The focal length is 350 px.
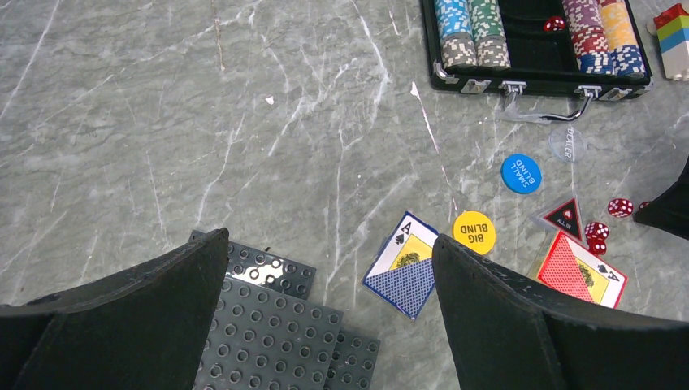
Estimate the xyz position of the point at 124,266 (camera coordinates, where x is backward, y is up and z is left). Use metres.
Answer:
(-0.336, -0.067, 0.212)

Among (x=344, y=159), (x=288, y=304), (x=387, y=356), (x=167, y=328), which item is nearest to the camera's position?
(x=167, y=328)

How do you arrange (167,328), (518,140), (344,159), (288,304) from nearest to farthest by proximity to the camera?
(167,328) < (288,304) < (344,159) < (518,140)

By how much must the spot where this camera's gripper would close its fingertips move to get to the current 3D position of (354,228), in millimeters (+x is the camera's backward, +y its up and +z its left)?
(-228, -16, -18)

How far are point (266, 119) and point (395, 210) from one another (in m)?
0.18

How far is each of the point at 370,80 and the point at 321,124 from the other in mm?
88

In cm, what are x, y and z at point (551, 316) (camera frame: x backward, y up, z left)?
(-6.8, -2.3, -4.1)

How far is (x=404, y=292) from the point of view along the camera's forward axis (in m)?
0.34

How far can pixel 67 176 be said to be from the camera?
35.1cm

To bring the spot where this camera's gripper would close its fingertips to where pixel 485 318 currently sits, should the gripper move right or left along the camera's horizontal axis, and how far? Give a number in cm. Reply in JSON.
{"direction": "right", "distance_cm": 4.5}

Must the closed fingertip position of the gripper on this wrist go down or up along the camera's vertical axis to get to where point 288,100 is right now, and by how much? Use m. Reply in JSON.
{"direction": "up", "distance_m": 0.130}

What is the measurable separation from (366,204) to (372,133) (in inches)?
3.40

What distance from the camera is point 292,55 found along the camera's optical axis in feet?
1.40

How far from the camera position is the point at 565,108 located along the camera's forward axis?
1.512 ft

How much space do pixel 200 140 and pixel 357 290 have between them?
0.764 feet

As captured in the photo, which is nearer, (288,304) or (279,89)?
(288,304)

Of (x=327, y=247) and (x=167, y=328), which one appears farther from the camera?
(x=327, y=247)

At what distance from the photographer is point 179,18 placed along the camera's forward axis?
418mm

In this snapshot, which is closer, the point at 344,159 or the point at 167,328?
the point at 167,328

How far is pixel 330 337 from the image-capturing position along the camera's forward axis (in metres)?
0.30

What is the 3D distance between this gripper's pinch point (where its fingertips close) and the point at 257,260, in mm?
214

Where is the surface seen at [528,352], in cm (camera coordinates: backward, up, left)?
(-7.5, -3.4, -4.0)

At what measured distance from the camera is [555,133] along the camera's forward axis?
0.45 m

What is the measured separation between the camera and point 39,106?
1.200 feet

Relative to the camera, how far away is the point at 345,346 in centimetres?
32.6

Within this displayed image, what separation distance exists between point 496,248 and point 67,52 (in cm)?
52.8

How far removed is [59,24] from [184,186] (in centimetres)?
24.4
